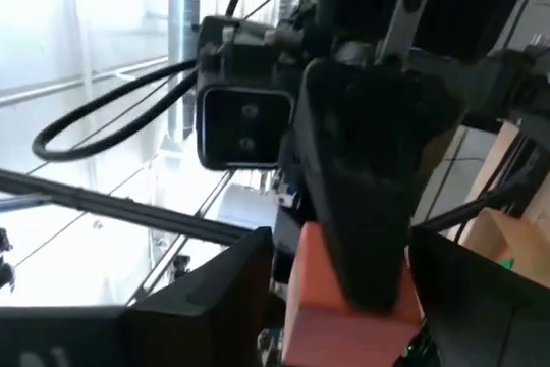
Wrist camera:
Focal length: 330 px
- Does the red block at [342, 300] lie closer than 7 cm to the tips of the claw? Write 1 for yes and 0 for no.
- 1
